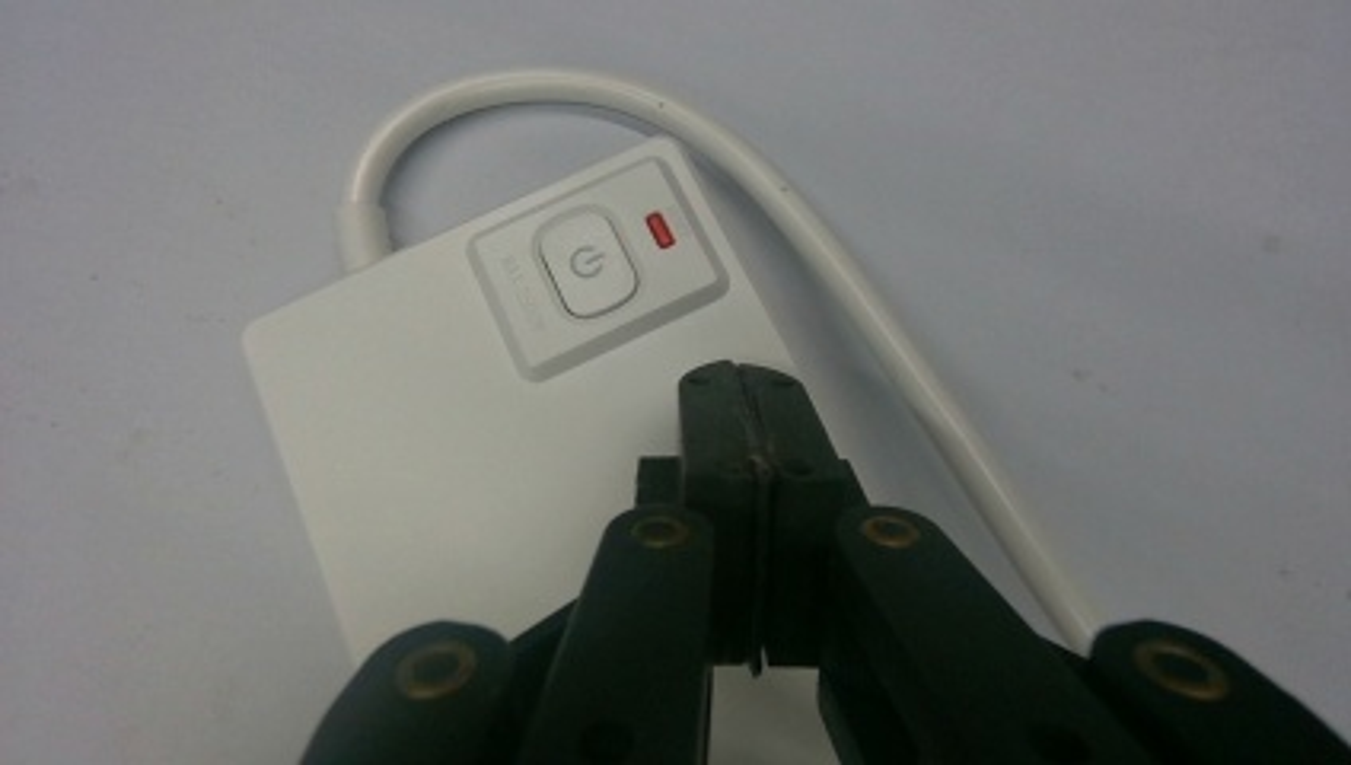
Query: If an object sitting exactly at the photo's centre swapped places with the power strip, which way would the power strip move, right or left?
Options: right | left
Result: right
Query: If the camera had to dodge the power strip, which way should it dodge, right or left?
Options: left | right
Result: right
